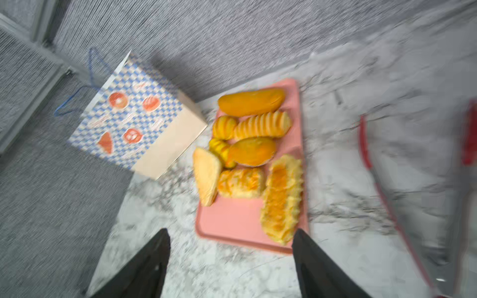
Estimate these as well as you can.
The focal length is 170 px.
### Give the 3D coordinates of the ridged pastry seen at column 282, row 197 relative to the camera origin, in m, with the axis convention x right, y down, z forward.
(0.089, 0.088, 0.292)

